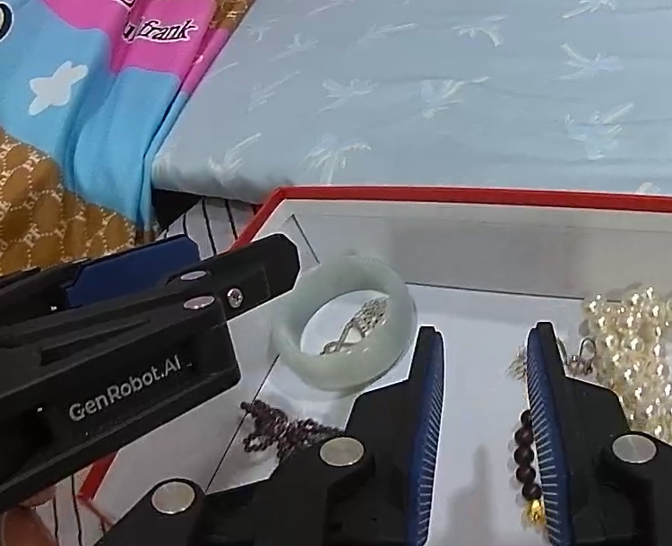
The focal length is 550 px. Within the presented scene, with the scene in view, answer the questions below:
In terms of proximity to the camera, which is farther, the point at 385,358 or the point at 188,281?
the point at 385,358

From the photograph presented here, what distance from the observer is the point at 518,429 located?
0.705 ft

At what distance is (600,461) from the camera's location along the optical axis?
0.238 feet

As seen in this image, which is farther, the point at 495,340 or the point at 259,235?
the point at 259,235

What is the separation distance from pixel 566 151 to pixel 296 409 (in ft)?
0.622

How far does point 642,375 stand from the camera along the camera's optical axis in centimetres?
18.5

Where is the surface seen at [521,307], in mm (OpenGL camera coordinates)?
(87, -17, -253)

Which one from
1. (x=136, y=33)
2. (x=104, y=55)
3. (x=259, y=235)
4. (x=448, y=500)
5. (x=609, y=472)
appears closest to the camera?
(x=609, y=472)

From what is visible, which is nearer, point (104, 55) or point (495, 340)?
point (495, 340)

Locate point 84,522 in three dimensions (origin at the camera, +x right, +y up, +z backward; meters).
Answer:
(-0.147, -0.137, -0.264)

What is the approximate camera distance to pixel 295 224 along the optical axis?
29.7cm

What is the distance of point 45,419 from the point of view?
0.091 metres

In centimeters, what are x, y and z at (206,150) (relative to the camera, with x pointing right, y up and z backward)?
(-10.0, 8.8, -40.3)

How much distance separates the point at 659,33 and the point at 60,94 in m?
0.500

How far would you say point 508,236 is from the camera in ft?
0.766

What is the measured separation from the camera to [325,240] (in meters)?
0.298

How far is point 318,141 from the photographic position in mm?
351

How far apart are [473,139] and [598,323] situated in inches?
5.38

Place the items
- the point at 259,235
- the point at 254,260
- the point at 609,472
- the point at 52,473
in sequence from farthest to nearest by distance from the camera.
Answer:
the point at 259,235
the point at 254,260
the point at 52,473
the point at 609,472

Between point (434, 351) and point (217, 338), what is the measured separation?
46 mm

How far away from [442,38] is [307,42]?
0.456 feet

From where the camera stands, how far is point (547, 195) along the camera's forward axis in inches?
8.28

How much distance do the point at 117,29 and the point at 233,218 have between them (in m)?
0.279
